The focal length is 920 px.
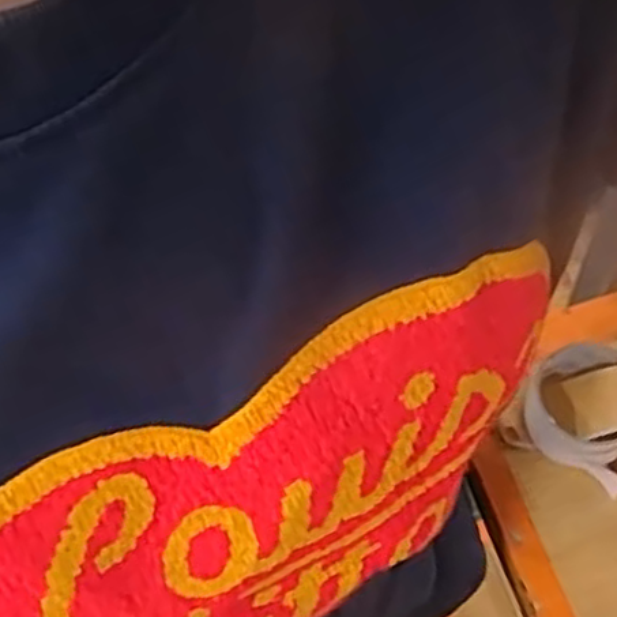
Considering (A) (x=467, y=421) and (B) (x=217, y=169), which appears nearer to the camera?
(B) (x=217, y=169)

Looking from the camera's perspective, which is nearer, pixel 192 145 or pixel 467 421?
pixel 192 145

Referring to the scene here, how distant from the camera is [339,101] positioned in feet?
0.668

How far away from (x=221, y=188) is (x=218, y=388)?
6.2 cm

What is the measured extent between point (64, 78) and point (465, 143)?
9.8 cm

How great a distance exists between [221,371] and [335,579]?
11.4 cm

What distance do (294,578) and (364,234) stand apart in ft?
0.441

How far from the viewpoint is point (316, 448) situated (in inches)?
10.00

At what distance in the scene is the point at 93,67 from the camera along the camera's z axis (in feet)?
0.583

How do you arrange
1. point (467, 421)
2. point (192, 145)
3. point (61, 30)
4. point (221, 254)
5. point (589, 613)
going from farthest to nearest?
point (589, 613)
point (467, 421)
point (221, 254)
point (192, 145)
point (61, 30)

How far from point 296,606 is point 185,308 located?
0.144m

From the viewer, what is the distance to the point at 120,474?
24.9 cm

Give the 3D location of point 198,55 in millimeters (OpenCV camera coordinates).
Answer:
(-22, -50, 184)

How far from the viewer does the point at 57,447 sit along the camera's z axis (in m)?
0.238

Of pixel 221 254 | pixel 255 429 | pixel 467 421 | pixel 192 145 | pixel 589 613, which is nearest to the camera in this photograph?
pixel 192 145

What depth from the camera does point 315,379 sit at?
24.3 centimetres

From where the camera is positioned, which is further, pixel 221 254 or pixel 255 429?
pixel 255 429

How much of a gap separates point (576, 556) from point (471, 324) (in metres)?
0.448

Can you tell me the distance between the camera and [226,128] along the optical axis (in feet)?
0.633

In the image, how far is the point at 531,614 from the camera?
24.95 inches

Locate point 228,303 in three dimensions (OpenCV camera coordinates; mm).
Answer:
(-19, -1, 223)

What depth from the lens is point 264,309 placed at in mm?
228

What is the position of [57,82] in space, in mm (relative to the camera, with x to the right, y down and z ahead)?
(-47, -43, 177)
